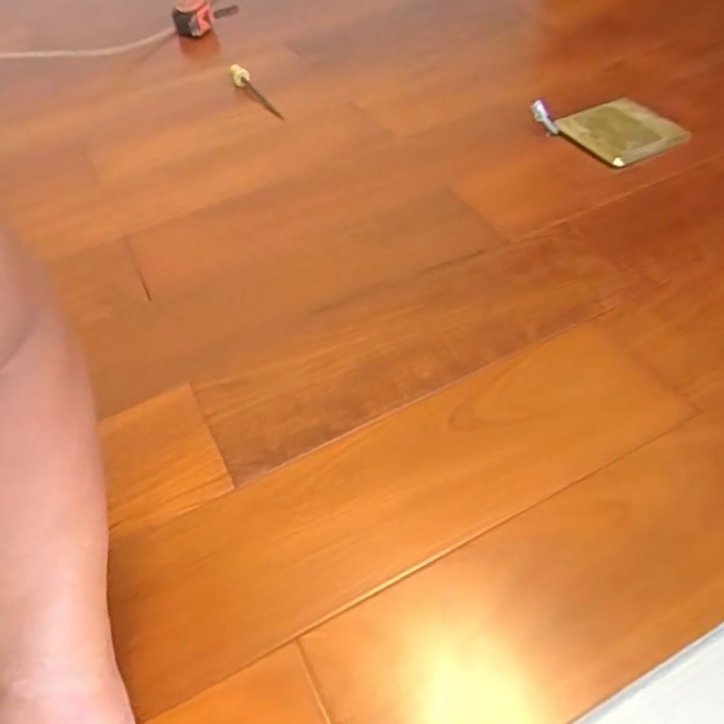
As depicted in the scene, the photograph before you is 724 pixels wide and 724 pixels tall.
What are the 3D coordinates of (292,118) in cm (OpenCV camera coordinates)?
(-9.5, -33.3, 86.7)

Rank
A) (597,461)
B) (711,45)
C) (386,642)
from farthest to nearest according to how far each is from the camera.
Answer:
1. (711,45)
2. (597,461)
3. (386,642)

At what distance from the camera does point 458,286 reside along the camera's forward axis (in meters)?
0.622

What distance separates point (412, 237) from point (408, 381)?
0.667 ft

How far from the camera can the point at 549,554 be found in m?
0.437

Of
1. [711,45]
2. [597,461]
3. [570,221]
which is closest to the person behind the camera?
[597,461]

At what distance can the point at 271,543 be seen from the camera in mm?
458

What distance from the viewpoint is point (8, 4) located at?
122.6 cm

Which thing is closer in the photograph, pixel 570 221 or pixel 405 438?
pixel 405 438

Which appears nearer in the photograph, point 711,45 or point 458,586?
point 458,586

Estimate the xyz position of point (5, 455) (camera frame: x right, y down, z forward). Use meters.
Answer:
(-0.161, 0.042, 0.286)

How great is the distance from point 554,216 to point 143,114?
0.632m

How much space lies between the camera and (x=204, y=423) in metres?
0.535

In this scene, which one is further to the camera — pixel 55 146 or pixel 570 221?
pixel 55 146

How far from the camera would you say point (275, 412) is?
0.535 meters

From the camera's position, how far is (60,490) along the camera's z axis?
30.3cm

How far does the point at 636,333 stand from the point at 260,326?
0.342 metres

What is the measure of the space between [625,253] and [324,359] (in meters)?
0.320

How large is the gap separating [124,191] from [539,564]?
0.671 meters

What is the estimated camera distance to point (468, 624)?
0.410 metres

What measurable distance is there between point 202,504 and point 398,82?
698 mm

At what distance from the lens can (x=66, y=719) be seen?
1.036 ft

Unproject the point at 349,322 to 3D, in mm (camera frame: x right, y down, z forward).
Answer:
(-12, -37, 593)
